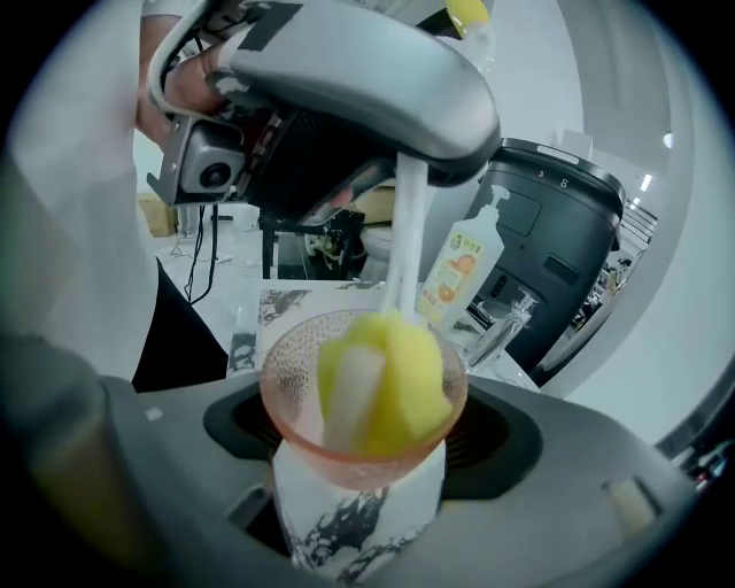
<question>Of the point at (451, 278) and the point at (520, 320), which one is farther from the camera?</question>
<answer>The point at (451, 278)</answer>
<question>distance camera the point at (461, 384)
Answer in cm.</question>
<answer>About 7.3 centimeters</answer>
<question>How far is the point at (442, 327) from me, looking through this camera in cm?</question>
<answer>About 35.7 centimeters</answer>
<question>Estimate depth: the point at (385, 267). Answer in cm.</question>
<answer>About 128.3 centimeters</answer>
<question>Give me the range from the camera to the point at (450, 194). Answer in cm.</question>
<answer>About 74.2 centimeters</answer>
